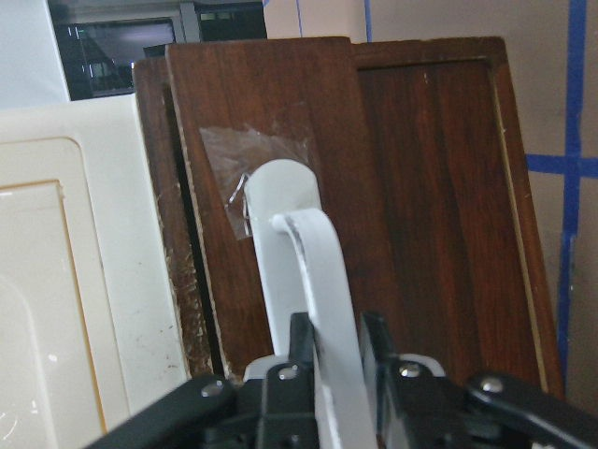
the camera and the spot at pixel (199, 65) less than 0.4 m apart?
yes
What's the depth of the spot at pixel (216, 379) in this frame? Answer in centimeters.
10.6 cm
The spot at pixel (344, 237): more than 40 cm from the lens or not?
no
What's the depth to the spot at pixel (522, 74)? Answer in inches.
9.6 in
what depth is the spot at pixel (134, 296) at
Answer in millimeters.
210 mm
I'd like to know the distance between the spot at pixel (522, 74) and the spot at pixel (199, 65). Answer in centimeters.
17.6 cm
